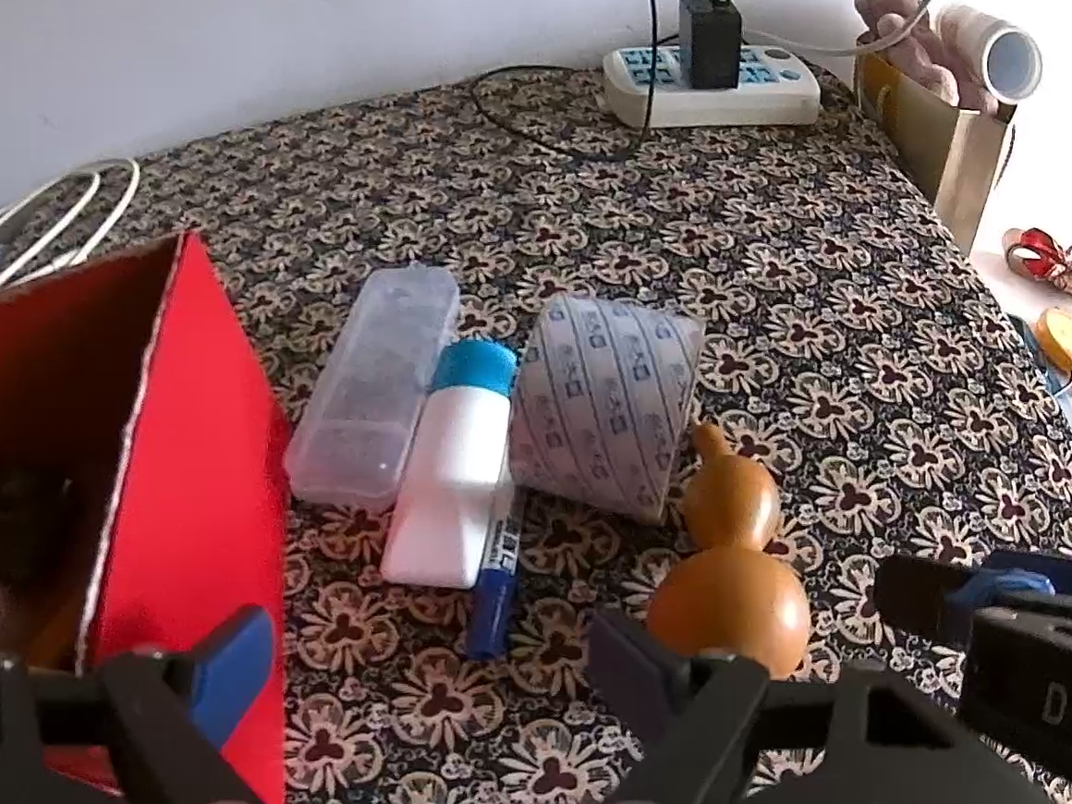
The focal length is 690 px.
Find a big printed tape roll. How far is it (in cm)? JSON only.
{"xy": [606, 377], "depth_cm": 22.7}
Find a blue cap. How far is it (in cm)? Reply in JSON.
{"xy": [472, 360], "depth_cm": 31.7}
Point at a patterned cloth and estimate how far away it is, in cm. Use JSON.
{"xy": [863, 365], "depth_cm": 30.0}
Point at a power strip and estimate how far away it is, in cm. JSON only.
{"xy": [775, 90], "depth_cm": 40.9}
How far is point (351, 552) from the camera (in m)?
0.295
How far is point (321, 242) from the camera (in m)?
0.435
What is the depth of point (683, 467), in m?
0.288
